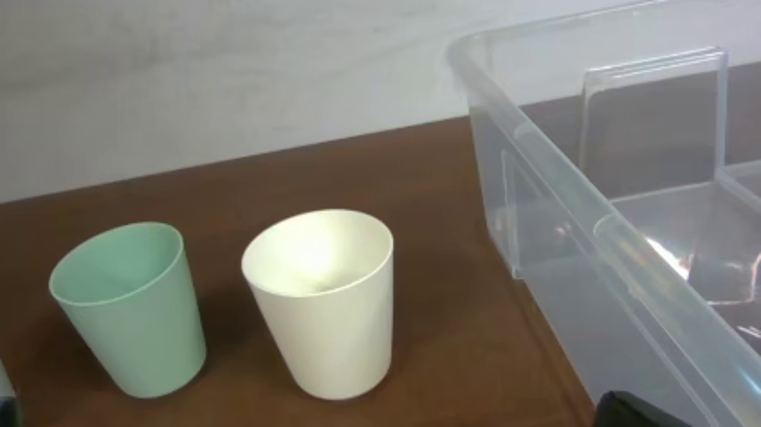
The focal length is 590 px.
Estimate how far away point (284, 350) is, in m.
0.31
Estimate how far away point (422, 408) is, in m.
0.30
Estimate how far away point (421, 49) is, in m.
0.59
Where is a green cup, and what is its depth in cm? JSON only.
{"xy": [121, 278], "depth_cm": 36.6}
